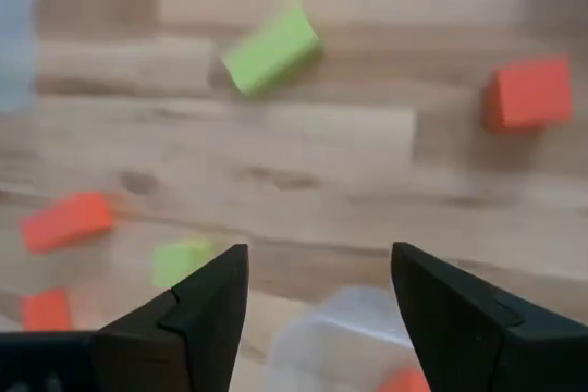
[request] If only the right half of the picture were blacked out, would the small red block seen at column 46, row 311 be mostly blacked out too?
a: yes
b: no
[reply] b
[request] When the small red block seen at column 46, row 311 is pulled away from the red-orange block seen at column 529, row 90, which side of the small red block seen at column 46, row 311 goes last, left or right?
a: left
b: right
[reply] b
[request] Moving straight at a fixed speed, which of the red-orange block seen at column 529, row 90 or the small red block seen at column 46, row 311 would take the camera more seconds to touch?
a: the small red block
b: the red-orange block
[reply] a
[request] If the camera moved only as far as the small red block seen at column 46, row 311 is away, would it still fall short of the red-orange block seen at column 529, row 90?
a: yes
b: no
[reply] b
